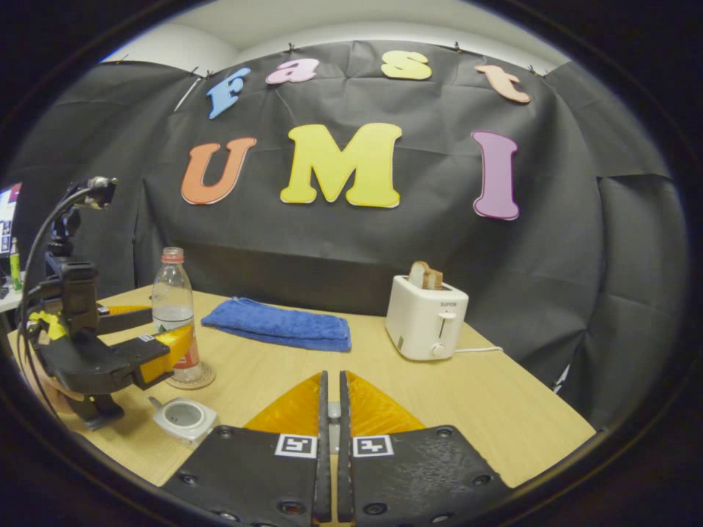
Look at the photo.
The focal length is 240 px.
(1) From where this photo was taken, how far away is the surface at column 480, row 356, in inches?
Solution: 17.6
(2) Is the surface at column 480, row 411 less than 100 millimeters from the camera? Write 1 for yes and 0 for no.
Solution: 0
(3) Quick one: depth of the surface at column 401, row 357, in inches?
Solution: 18.0
